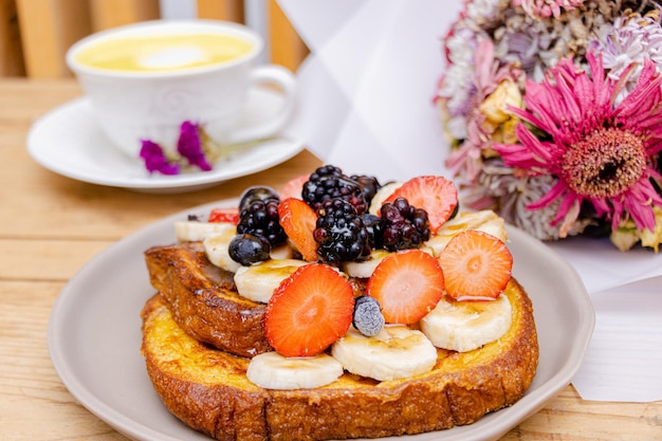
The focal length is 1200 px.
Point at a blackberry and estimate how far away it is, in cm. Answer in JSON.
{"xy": [341, 233], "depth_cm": 40.9}
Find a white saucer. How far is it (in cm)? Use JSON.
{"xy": [114, 168], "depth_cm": 59.9}
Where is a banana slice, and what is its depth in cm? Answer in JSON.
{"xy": [386, 353], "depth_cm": 39.0}
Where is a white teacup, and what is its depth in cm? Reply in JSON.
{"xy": [177, 81], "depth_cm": 57.9}
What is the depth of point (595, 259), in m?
0.49
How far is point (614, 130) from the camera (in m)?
0.46
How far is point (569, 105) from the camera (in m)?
0.46
